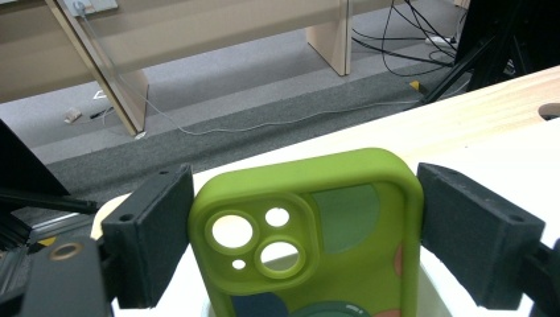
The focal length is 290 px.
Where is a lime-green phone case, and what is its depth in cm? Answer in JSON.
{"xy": [324, 213], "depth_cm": 8.9}
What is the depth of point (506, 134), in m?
0.297
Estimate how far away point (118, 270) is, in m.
0.066
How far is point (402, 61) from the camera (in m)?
1.677
